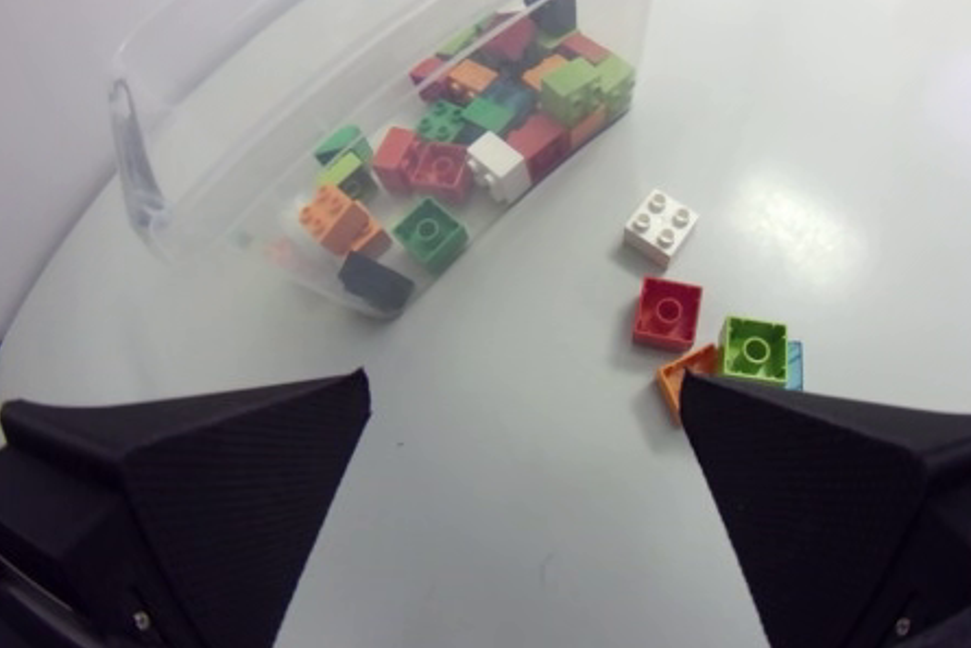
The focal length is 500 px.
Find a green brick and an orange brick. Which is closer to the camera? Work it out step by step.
Green brick: at (428, 232), depth ~ 25.2 cm
Orange brick: at (337, 219), depth ~ 19.0 cm
Comparison: 19.0 < 25.2
Closer to the camera: orange brick
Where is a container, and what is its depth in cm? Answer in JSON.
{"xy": [365, 84], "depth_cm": 13.9}
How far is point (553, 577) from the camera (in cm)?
21.6
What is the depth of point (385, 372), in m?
0.277
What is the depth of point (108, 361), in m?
0.316
